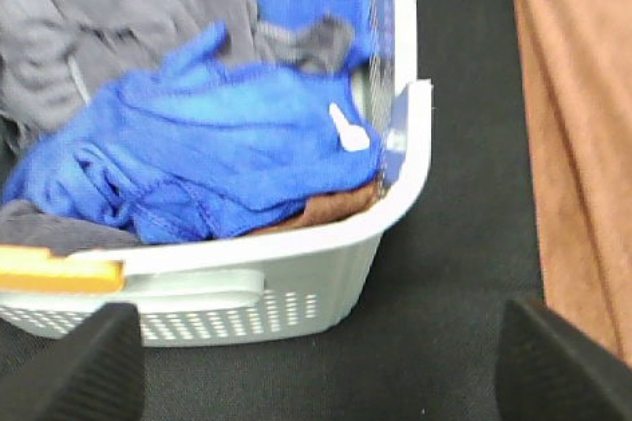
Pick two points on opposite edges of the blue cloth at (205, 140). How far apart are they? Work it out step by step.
Physical size: about 20.3 cm
Endpoints: (46, 212), (347, 78)
Size in pixels = sqrt((347 - 46)^2 + (212 - 78)^2) = 329 px
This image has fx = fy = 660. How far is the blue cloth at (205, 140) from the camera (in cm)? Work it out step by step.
Distance = focal length * physical size / size in pixels = 660 * 20.3 / 329 = 40.7 cm
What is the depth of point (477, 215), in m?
0.469
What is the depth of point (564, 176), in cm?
48.6
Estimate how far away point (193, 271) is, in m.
0.280
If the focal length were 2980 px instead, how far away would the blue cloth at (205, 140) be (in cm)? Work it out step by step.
Distance = focal length * physical size / size in pixels = 2980 * 20.3 / 329 = 183.9 cm
